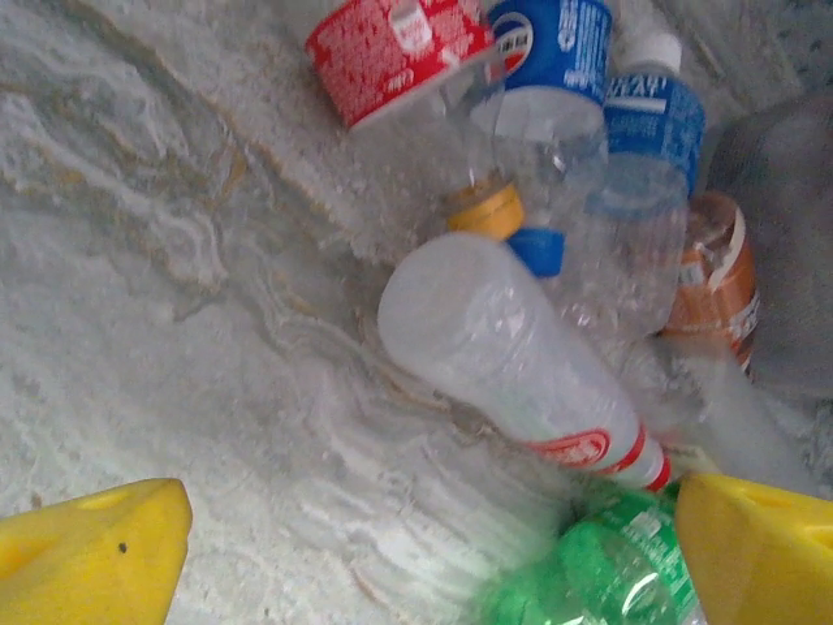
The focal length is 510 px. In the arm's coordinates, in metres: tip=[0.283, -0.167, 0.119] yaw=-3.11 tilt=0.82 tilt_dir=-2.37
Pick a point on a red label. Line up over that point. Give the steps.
Red label: at (396, 52)
Going straight down, the gripper lands at: (241, 432)
Gap right in the picture ≈ 0.027 m
Gap up in the picture ≈ 0.118 m
Picture right, in the arm's axes = (cos(yaw), sin(yaw)) = (cos(-3.11), sin(-3.11)) = (-1.000, -0.032)
Picture up, in the arm's axes = (-sin(yaw), cos(yaw)) = (0.032, -1.000)
Move = gap right × picture right + gap up × picture up = 0.027 × (-1.000, -0.032) + 0.118 × (0.032, -1.000) = (-0.023, -0.119) m
Target = tip + move = (0.283, -0.167) + (-0.023, -0.119) = (0.260, -0.286) m
Length of the move = √((-0.023)² + (-0.119)²) = 0.121 m
Lined up before moving (within 0.02 m)? 0.121 ≥ 0.02, so no
